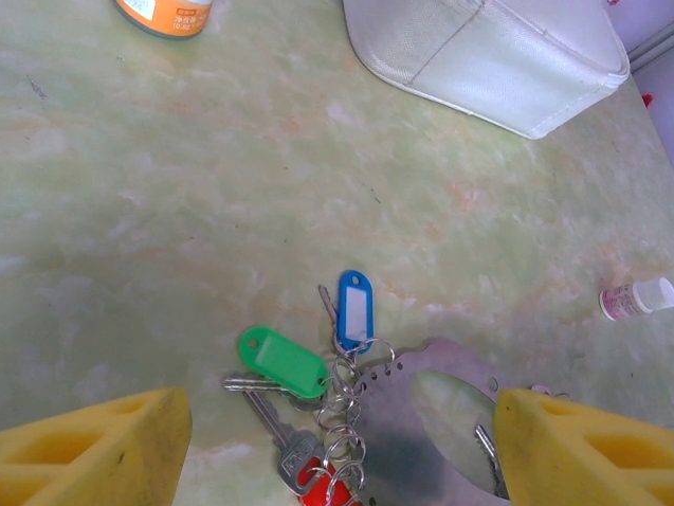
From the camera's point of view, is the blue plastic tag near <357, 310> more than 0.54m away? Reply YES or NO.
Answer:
NO
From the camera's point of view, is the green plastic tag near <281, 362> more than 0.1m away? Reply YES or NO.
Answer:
YES
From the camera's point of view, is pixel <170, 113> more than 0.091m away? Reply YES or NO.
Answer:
YES
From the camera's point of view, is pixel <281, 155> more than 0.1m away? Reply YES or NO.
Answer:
YES
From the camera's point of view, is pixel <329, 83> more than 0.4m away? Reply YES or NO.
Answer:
NO
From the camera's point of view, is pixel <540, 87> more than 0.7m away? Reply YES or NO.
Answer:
NO
